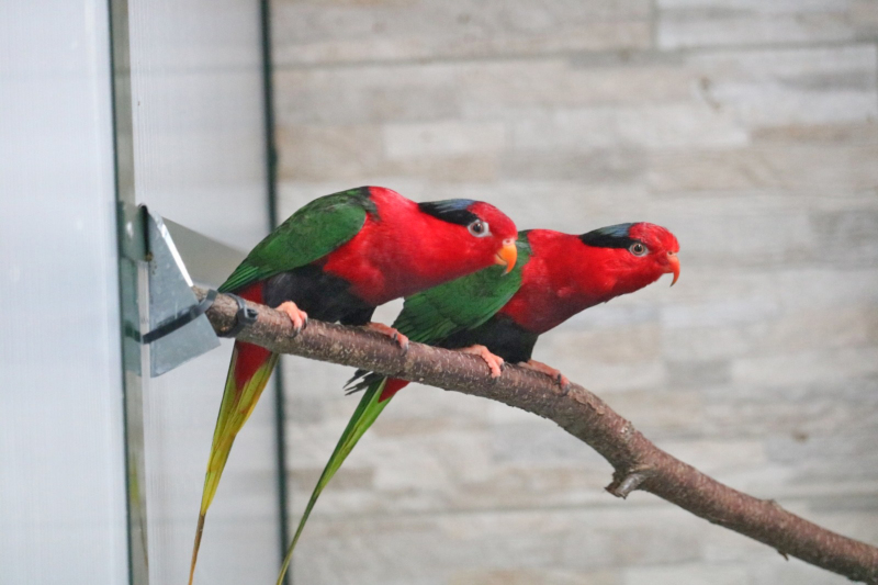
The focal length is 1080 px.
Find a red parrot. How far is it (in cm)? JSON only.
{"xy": [515, 311], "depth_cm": 63.5}
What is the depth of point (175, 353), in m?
0.454
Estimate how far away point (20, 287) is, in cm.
43.6
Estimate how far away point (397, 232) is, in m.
0.521
